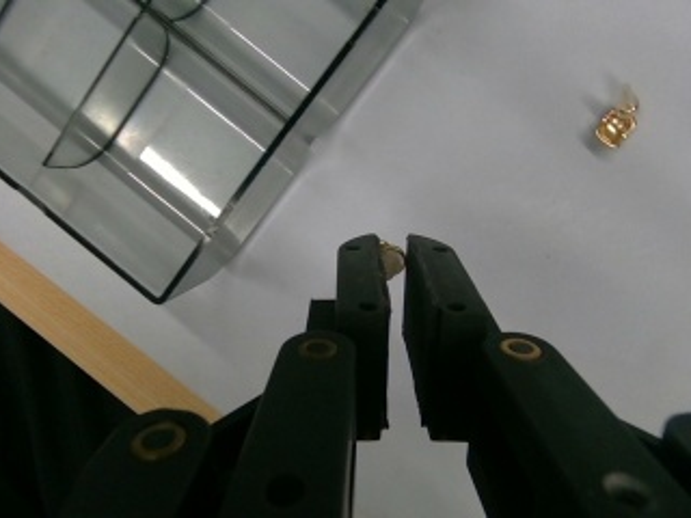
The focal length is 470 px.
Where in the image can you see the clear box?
(223, 162)

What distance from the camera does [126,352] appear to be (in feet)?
0.651

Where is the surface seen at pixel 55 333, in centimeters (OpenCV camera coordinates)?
(-12.4, 3.2, 20.2)

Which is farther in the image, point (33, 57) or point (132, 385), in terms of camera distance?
point (132, 385)

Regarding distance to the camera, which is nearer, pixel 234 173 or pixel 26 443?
pixel 234 173

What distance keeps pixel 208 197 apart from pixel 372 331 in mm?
110

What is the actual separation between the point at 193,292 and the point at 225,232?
4.7 centimetres

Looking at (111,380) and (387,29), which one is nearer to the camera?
(387,29)

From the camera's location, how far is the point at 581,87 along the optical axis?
149mm

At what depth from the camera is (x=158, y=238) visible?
0.563 ft

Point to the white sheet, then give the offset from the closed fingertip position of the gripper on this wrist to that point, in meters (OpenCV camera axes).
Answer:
(597, 268), offset (0.075, -0.003, 0.046)

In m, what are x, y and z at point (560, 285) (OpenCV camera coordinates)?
(0.074, 0.009, 0.160)

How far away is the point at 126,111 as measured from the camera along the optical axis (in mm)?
166

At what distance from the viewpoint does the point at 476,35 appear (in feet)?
0.493

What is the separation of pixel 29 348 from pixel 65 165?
110 millimetres

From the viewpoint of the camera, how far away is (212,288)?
17.4 centimetres

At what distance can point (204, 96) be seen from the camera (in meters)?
0.162

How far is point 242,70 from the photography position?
0.159 metres

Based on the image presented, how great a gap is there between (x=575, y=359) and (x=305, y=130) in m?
0.121
